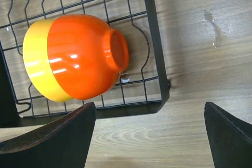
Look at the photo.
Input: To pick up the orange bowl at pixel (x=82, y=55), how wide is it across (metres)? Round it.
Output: 0.09 meters.
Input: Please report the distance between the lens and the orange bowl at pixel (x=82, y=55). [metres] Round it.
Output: 0.22 meters.
